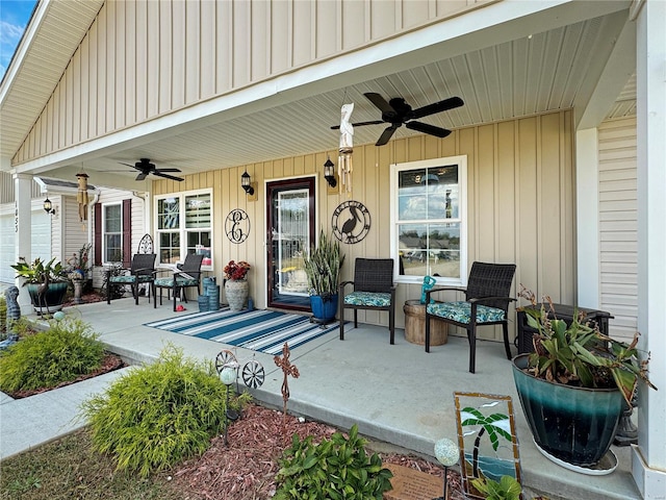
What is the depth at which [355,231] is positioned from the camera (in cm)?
458

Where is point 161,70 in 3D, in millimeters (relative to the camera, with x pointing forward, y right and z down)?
(3172, -1712, -1795)

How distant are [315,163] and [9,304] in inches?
188

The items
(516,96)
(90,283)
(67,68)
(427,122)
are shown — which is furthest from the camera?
(90,283)

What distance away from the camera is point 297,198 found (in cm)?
516

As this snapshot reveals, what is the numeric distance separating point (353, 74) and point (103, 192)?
8.41m

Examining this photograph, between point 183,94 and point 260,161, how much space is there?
99.5 inches

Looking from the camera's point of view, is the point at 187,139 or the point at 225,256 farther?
the point at 225,256

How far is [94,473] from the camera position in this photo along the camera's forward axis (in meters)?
1.79

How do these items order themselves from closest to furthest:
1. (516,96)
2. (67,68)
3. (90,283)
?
(516,96) → (67,68) → (90,283)

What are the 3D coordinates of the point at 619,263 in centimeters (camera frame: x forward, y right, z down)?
(308, 278, 13)

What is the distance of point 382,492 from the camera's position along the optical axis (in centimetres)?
149

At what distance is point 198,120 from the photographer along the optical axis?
287 cm

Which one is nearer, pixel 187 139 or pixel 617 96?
pixel 617 96

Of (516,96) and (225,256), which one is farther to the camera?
(225,256)

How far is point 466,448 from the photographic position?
1684 millimetres

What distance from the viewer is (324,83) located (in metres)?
2.21

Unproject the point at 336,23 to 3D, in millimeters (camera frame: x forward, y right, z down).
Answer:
(2084, 24, -1487)

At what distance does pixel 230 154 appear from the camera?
5047 millimetres

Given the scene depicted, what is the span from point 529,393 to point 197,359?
2.62 metres

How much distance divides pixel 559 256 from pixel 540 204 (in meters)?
0.59

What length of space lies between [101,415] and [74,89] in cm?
437

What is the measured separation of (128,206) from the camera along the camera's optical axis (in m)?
7.55
